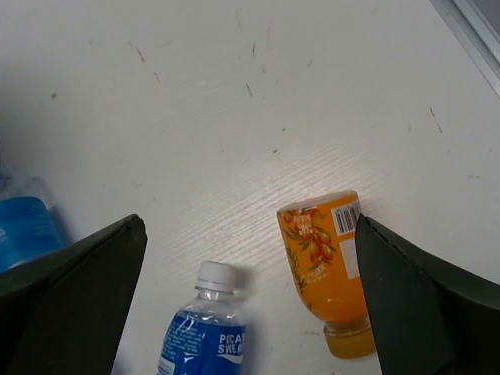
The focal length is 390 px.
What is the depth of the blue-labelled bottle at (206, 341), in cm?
30.0
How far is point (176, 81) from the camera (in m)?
0.403
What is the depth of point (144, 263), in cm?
37.0
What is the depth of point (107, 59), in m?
0.430
